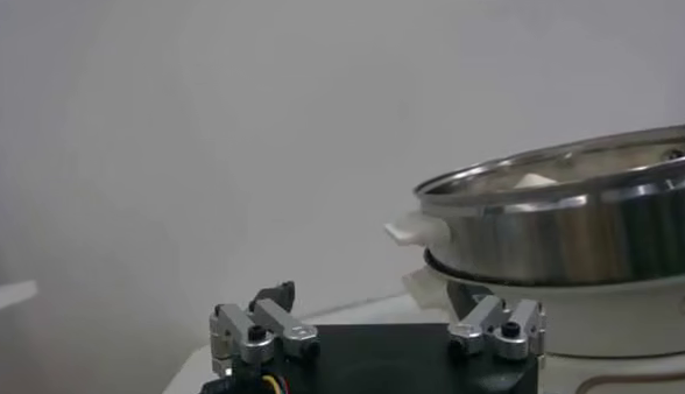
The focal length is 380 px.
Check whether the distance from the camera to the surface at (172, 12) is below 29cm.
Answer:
No.
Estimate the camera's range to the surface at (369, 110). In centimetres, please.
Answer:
Relative to the camera, the surface at (369, 110) sits at a depth of 66.9cm.
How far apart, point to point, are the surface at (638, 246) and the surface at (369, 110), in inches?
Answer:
The segment joining the surface at (638, 246) and the surface at (369, 110) has a length of 19.4in.
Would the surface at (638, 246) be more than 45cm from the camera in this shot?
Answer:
No.
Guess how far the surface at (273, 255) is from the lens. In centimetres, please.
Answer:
Along the camera's viewing axis, the surface at (273, 255) is 69.2cm out.
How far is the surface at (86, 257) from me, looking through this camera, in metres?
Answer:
From the lens, the surface at (86, 257) is about 0.669m away.
